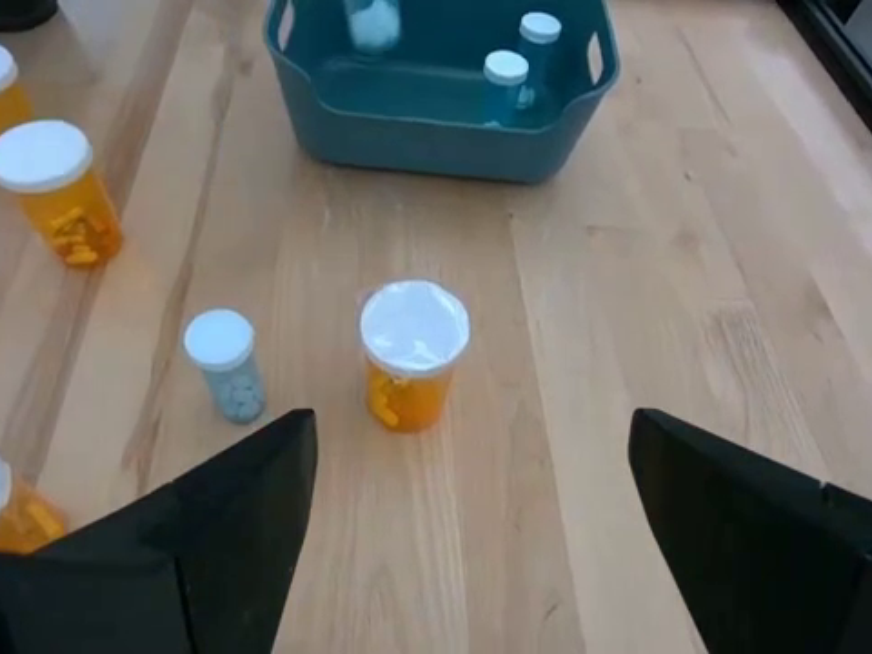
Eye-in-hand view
Q1. Please provide the x, y, z coordinates, in centimetres, of the small bottle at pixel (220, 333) in a frame centered at the closed fingertips of the gripper and aligned with the camera (x right, y forward, z up).
A1. (-8.9, 12.7, 1.7)

